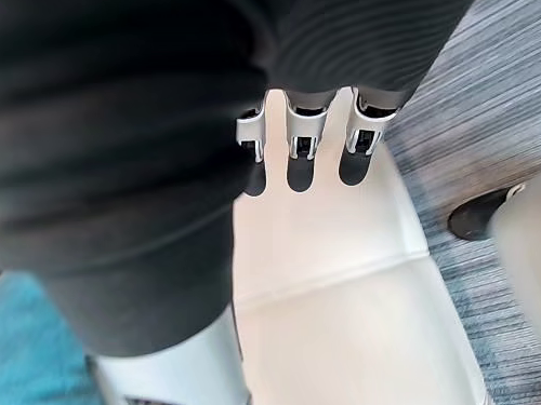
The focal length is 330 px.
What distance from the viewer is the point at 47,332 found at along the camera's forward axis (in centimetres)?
36.2

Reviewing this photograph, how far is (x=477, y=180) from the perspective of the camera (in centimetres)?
52.5

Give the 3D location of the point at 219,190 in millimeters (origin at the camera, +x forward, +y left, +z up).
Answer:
(66, 10, 2)

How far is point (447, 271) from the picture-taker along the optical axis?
54.6 cm

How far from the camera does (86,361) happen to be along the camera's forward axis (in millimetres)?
378

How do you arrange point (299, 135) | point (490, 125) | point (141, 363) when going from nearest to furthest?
point (141, 363) < point (299, 135) < point (490, 125)

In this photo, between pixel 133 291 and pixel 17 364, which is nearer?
pixel 133 291

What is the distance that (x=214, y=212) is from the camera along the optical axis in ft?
0.222

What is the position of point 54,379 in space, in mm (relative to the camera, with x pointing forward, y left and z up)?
(346, 227, -187)

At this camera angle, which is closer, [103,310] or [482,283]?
[103,310]

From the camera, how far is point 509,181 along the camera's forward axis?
50.5 centimetres

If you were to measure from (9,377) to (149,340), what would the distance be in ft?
1.178

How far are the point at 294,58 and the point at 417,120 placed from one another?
561mm

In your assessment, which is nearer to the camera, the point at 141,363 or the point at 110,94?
the point at 110,94

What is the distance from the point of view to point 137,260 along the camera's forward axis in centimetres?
6.3

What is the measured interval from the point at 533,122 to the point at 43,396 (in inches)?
28.19

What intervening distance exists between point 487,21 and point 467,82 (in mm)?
97

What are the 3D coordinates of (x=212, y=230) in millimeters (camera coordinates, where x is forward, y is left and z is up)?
(69, 12, -6)

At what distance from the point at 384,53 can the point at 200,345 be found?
0.084m

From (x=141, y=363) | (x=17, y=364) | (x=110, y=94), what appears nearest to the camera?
(x=110, y=94)

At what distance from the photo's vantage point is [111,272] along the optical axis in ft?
0.205

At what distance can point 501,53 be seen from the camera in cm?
51.1
